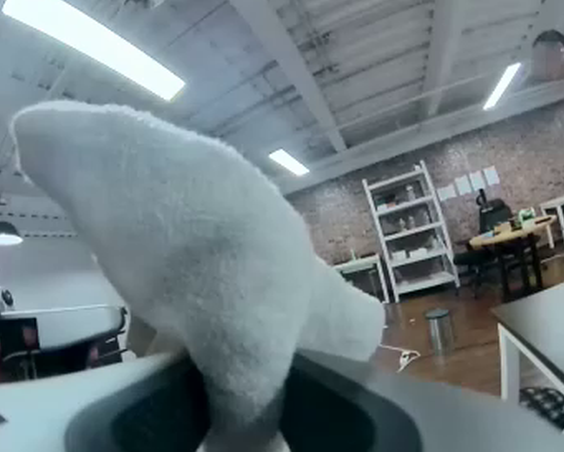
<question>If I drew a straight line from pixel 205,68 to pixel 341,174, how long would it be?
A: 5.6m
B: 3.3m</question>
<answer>B: 3.3m</answer>
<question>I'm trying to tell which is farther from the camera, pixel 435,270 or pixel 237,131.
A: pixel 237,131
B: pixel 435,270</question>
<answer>B: pixel 435,270</answer>
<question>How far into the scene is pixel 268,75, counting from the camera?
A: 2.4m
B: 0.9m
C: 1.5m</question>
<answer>A: 2.4m</answer>
